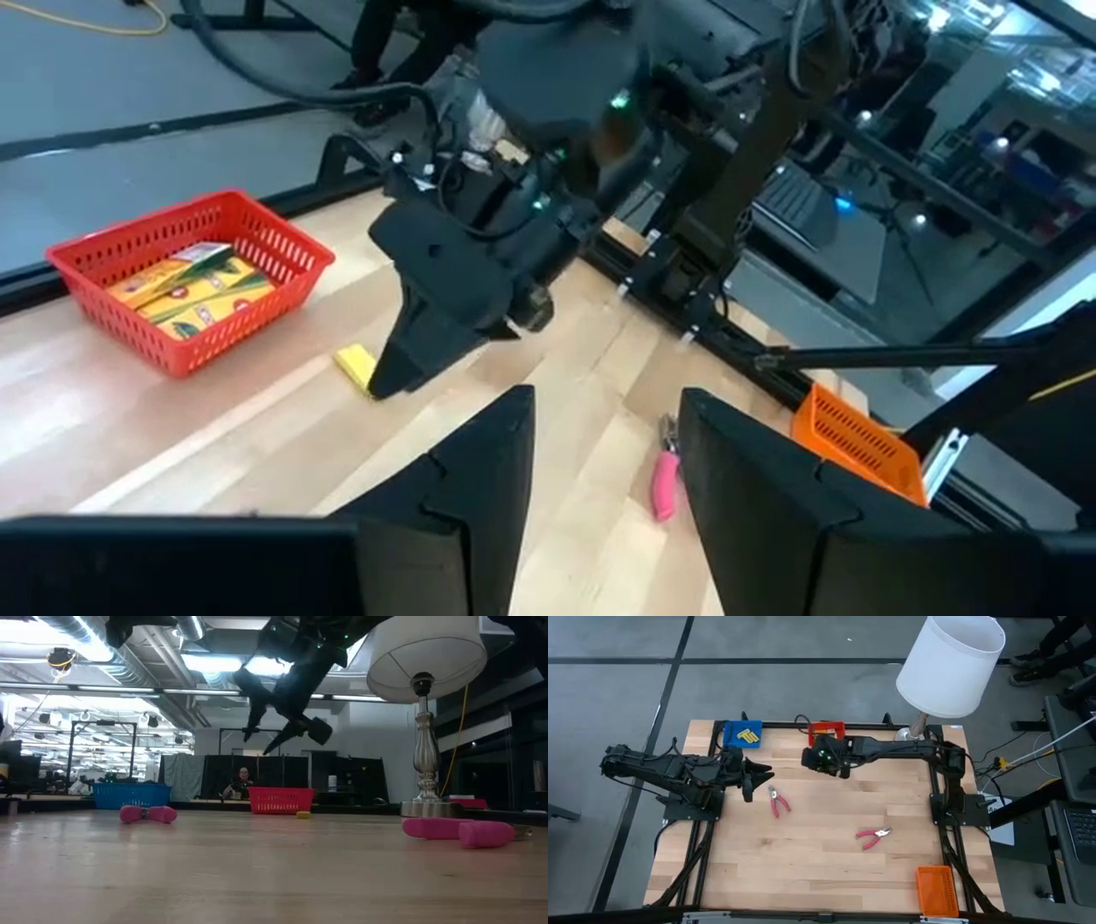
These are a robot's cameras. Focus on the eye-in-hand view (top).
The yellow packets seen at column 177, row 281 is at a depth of 0.414 metres.
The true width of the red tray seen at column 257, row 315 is 0.154 metres.
